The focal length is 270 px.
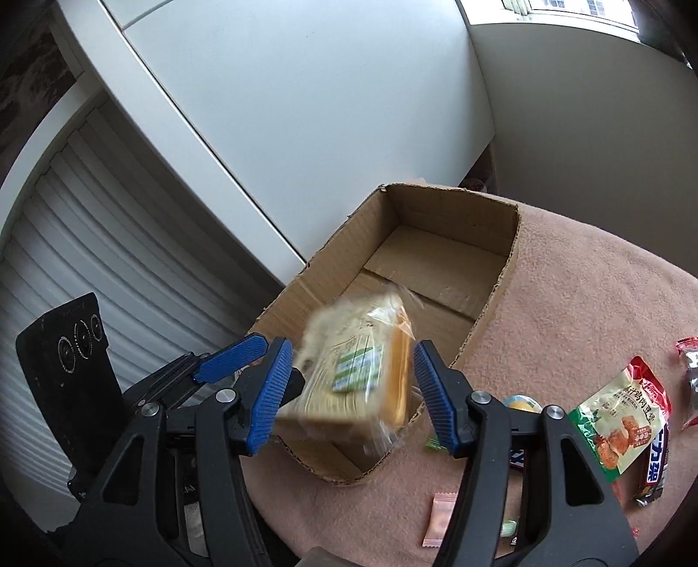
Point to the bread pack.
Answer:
[358, 380]

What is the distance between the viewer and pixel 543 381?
0.515ft

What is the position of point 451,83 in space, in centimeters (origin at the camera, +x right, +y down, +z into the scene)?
(19.7, -37.3, 39.9)

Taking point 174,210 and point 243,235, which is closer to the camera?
point 243,235

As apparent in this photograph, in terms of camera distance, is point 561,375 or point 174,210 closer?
point 561,375

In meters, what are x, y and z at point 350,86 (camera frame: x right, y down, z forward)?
(0.001, -0.239, 0.279)

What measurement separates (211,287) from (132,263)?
5.39 inches

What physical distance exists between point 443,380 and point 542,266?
19.9cm

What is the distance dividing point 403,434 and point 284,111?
0.304 metres

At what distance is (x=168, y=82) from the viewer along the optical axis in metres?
0.151

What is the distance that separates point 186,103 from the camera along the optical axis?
0.568 feet

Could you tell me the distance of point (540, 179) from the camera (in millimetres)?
565

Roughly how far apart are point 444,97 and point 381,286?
0.391 meters

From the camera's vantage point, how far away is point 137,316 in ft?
1.040

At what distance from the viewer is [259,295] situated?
17.58 inches

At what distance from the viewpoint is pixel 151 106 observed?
14.8 centimetres

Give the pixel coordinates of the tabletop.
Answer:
(589, 305)

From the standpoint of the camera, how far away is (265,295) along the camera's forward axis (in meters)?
0.453

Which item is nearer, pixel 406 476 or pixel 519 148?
pixel 406 476
